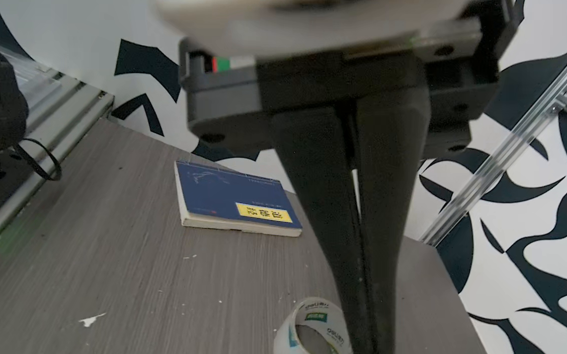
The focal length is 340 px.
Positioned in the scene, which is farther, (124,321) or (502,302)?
(502,302)

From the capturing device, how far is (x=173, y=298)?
388 mm

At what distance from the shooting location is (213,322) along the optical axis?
1.257 ft

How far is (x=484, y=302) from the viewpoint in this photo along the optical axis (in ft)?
2.025

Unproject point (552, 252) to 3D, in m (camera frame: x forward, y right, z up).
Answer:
(0.532, 0.484, -0.126)

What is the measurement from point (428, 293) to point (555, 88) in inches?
17.96

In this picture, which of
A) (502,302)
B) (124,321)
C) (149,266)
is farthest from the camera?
(502,302)

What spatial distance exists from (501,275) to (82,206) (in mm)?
704

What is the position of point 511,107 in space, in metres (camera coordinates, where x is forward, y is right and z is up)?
(0.646, 0.469, 0.133)

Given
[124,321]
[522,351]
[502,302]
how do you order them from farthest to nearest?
[502,302]
[522,351]
[124,321]

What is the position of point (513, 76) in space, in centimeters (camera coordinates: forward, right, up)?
(61.4, 44.8, 18.2)

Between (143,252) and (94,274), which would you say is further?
(143,252)

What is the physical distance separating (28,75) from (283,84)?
61.2 centimetres

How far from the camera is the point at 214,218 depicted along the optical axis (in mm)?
492

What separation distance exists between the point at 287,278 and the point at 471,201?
510mm

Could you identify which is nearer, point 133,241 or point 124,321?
point 124,321

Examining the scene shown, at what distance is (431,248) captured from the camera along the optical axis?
741 millimetres

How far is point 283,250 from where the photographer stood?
1.714ft

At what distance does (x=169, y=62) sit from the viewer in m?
0.613

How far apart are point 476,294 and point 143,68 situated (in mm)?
744

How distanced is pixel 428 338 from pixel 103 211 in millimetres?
498

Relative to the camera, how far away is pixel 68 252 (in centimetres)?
38.6

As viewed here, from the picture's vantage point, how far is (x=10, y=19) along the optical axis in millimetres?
586
